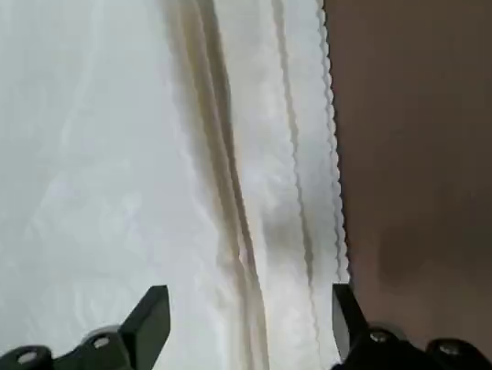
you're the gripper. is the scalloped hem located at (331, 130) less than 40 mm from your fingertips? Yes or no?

no

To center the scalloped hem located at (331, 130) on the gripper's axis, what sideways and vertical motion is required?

right by 36 mm / up by 71 mm

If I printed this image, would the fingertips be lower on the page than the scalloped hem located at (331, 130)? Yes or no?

yes

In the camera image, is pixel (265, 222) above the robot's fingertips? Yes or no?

yes

